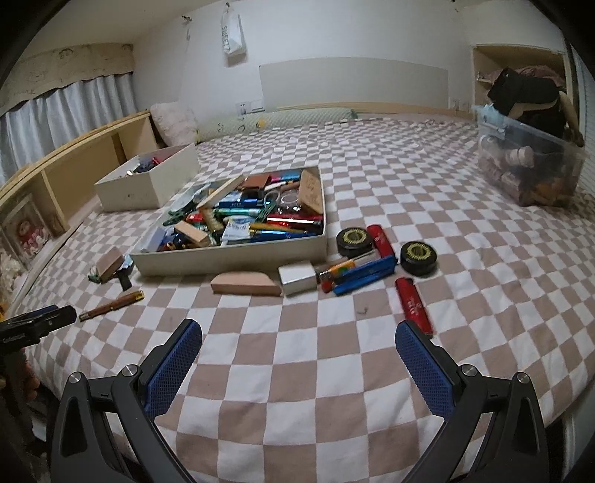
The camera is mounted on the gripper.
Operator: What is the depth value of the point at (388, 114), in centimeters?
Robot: Approximately 108.7 centimeters.
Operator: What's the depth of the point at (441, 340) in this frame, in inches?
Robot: Approximately 6.9 inches.
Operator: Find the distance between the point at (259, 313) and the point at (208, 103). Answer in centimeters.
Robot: Approximately 140.7 centimeters.
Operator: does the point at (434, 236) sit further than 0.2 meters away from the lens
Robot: Yep.
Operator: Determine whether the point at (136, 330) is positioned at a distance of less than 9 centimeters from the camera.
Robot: Nope.
